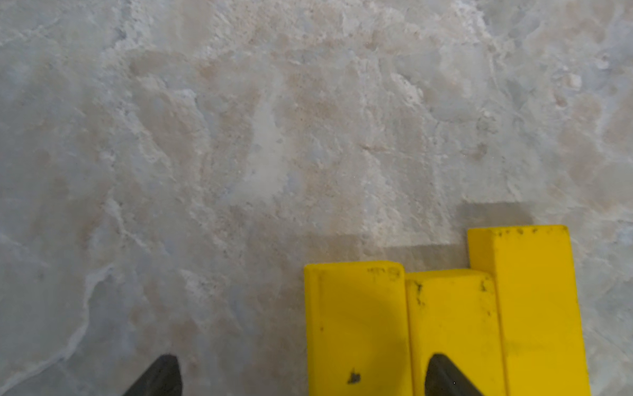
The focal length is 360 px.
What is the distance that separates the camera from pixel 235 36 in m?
0.123

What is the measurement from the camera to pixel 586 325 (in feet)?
0.464

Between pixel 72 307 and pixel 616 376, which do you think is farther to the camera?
pixel 616 376

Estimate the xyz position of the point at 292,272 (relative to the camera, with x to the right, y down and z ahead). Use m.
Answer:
(-0.008, 0.023, 0.122)

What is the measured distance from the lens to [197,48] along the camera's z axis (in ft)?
0.393

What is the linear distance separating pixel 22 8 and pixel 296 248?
118mm

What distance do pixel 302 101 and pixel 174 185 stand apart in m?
0.051

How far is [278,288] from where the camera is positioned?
12.1cm

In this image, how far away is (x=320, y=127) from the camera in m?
0.127

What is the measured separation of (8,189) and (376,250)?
4.71 inches

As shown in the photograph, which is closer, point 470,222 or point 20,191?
point 20,191

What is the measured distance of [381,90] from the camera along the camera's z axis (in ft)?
0.433

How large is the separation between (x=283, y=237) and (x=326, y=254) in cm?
1.6

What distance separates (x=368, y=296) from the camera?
0.111 meters

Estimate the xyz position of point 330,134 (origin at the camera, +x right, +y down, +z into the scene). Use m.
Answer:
(0.005, -0.022, 0.127)

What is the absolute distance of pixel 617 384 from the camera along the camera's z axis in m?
0.142

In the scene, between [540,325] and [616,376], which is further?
[616,376]

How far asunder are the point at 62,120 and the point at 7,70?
0.076ft

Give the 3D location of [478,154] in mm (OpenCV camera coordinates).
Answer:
(62, -16, 138)

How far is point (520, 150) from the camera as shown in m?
0.141

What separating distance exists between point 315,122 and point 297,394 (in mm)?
85
